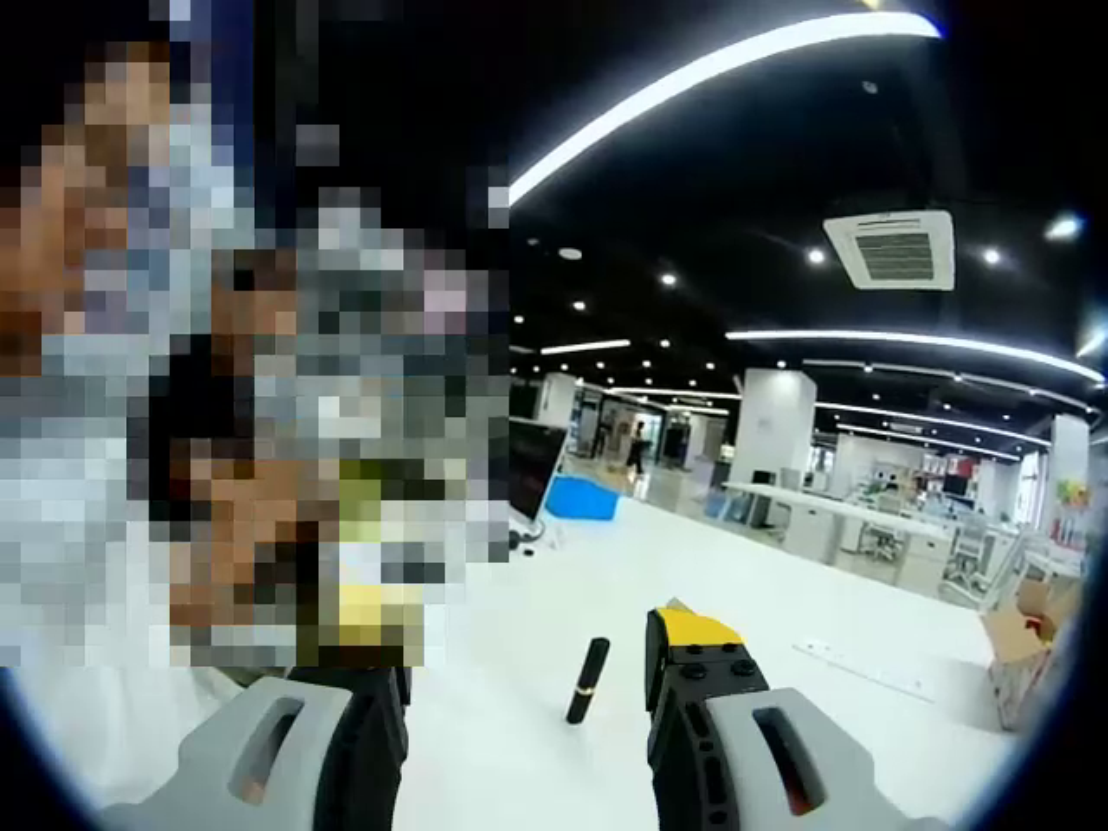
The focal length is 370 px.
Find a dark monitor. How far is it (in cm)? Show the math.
Location: (537, 442)
Endpoints: (517, 513), (539, 423)
Size in the image = sqrt((539 - 517)^2 + (513 - 423)^2) = 93 px
Actual size: about 23.0 cm
Distance = focal length * actual size / size in the image = 370 * 23.0 / 93 = 91.5 cm
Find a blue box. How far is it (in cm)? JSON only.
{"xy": [575, 497], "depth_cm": 108.1}
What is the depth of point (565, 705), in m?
0.29
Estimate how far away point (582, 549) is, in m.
0.79
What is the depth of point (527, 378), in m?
5.34
